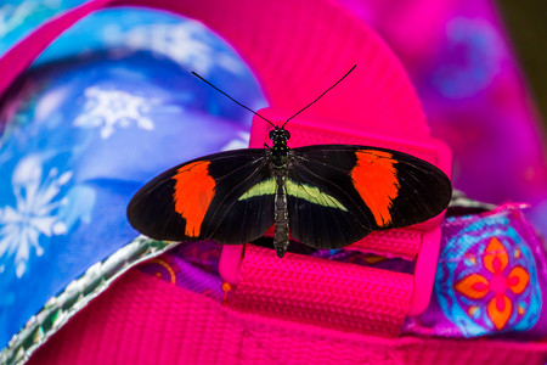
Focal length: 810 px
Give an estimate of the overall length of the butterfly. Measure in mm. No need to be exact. 68
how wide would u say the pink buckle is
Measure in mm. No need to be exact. 48
